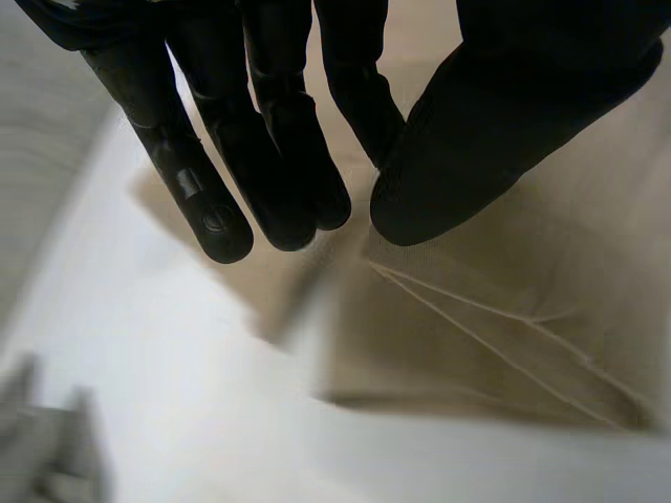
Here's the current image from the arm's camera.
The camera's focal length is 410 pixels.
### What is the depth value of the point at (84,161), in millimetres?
Somewhere near 690 millimetres.

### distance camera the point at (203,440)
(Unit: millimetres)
That's 297 millimetres.

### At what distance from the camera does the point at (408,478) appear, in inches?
Maybe 8.4 inches.

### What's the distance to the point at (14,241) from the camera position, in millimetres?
I'd say 631 millimetres.

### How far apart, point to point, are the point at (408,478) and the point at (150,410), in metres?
The distance is about 0.233 metres.

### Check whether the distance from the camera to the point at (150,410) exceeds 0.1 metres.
yes

